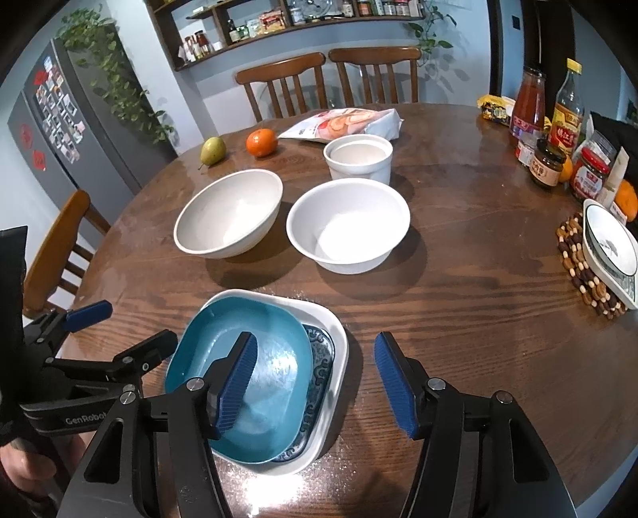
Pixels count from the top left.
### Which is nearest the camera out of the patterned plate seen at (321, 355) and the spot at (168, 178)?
patterned plate seen at (321, 355)

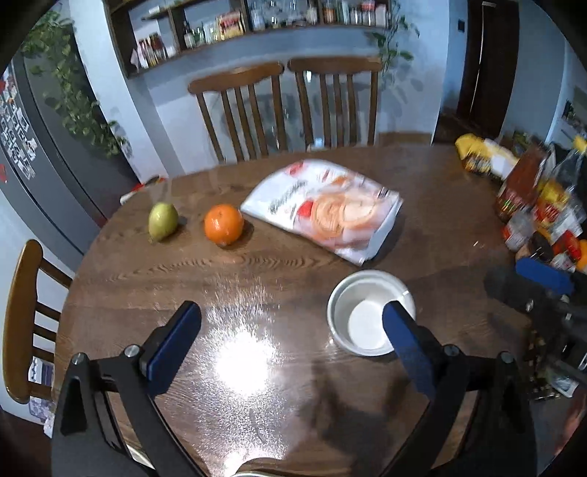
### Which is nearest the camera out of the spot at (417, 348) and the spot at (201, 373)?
spot at (417, 348)

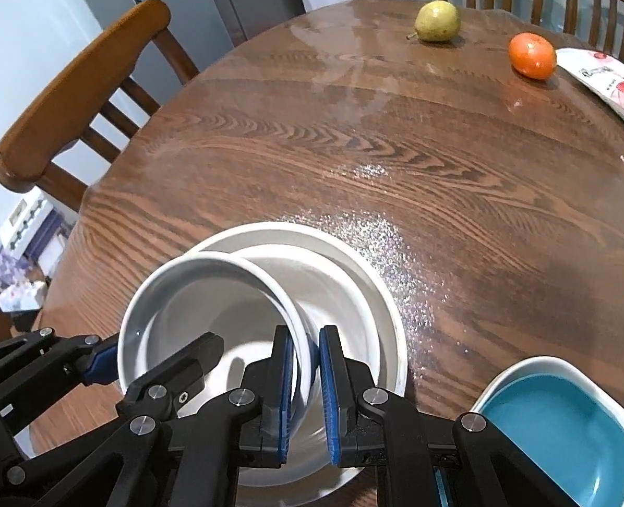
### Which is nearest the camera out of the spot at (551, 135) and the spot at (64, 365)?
spot at (64, 365)

